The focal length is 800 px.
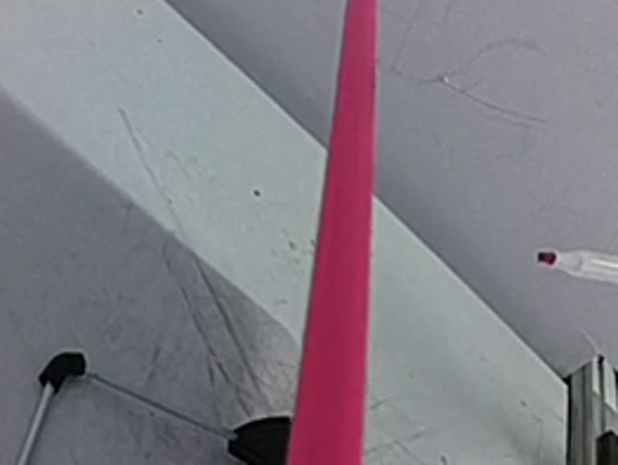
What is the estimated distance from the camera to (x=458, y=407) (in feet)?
1.90

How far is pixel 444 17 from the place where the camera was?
2.167ft

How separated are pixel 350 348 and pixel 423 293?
57.5cm

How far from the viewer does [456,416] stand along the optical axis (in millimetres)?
572

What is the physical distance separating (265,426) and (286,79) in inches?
15.17

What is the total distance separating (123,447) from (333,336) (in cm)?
30.2

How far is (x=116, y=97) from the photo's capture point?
21.13 inches

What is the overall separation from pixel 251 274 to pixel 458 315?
0.23 meters

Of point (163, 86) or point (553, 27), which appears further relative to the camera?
point (553, 27)

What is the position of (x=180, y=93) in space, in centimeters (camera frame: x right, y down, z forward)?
(-9.7, -10.6, 59.8)

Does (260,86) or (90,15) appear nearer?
(90,15)

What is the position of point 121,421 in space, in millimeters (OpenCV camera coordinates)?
(-90, 90, 370)

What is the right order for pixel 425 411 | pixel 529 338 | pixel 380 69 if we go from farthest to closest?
pixel 529 338, pixel 380 69, pixel 425 411

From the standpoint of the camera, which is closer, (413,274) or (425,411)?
(425,411)

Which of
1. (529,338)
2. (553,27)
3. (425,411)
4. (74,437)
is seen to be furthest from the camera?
(529,338)

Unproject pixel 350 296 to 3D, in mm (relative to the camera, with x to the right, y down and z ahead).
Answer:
(5, 7, 91)

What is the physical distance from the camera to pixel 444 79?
68.1 cm

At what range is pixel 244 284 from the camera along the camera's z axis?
50.1 centimetres

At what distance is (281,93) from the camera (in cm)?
72.5

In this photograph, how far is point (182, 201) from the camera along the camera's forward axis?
0.52 meters

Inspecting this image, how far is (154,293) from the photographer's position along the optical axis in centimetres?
44.2

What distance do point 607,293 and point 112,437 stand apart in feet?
1.68

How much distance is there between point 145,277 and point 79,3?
0.26 m
